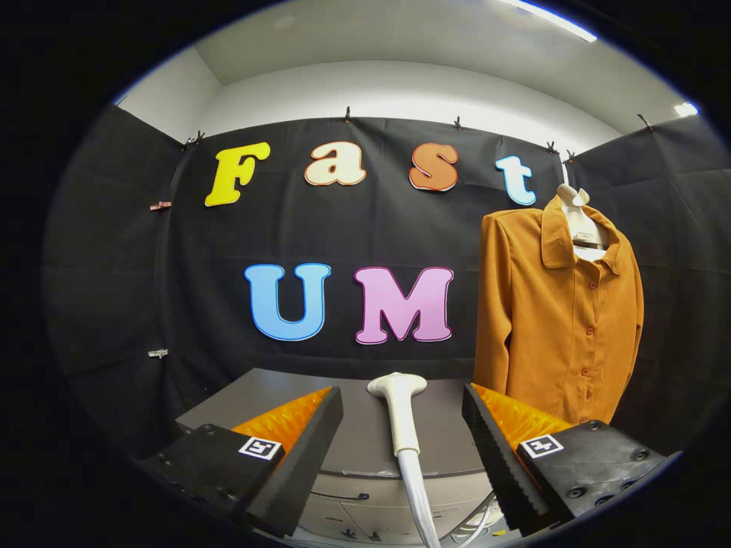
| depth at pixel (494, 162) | 0.991 meters |
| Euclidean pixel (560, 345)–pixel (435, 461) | 0.327 meters |
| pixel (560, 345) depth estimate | 0.340 meters |
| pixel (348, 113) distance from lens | 0.939 meters |
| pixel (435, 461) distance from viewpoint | 0.243 meters |
